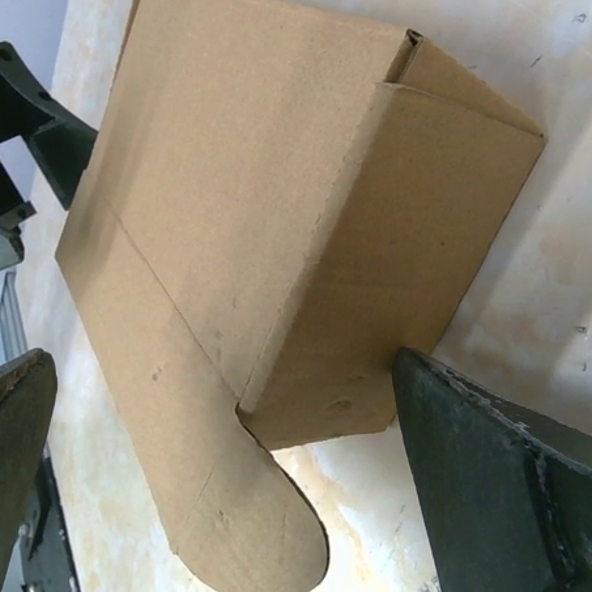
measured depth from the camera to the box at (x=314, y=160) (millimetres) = 122
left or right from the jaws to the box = right
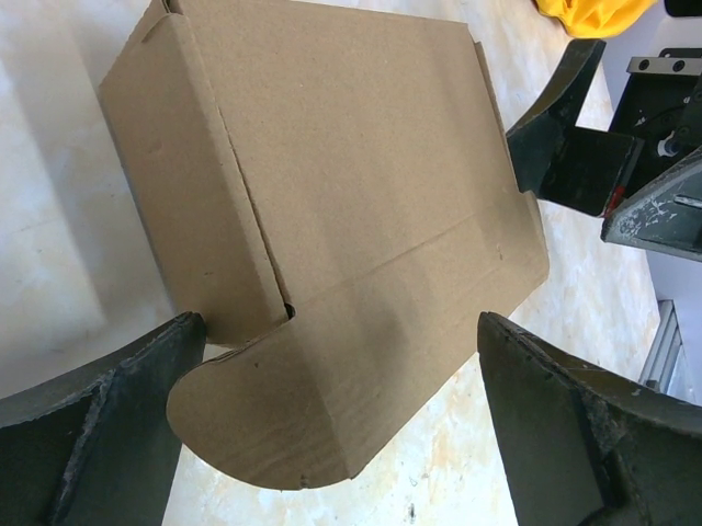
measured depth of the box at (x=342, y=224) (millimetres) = 149
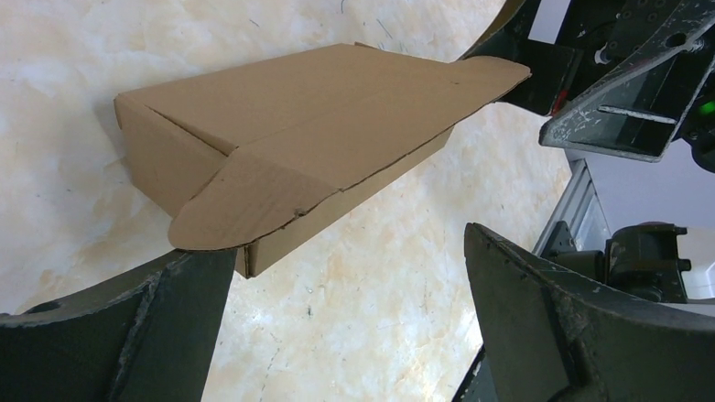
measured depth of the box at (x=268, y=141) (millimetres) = 146
